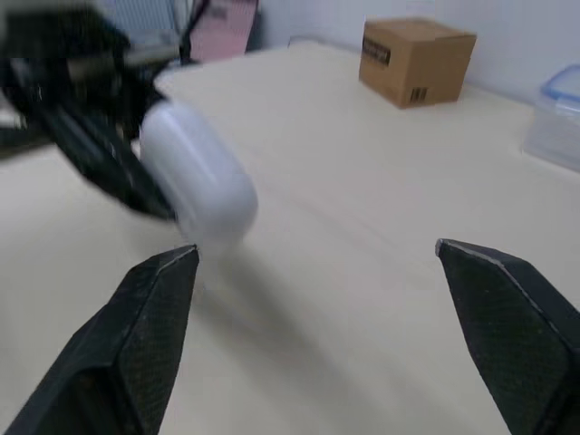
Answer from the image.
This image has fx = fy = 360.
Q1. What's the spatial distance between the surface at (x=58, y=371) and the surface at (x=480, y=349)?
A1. 3.4 in.

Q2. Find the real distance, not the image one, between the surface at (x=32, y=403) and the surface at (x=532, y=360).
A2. 3.3 in.

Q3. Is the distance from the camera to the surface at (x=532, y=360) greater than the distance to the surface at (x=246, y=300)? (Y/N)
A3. N.

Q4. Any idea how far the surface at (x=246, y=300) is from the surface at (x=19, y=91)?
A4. 7.1 in.

